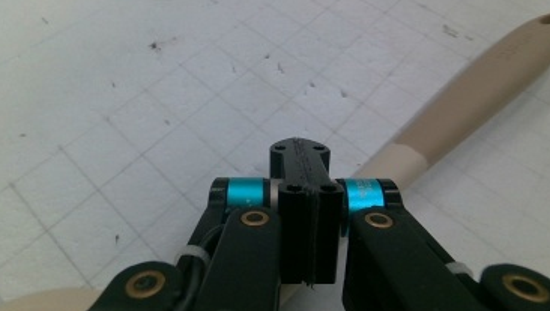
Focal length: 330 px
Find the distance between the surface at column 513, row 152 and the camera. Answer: Depth: 13.4 cm.
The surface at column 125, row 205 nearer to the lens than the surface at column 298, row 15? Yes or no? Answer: Yes
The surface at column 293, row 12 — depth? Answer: I'd estimate 16.6 cm.
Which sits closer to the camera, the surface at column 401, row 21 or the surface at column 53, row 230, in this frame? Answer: The surface at column 53, row 230 is closest.
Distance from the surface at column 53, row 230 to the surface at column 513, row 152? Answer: That's roughly 17.4 cm.
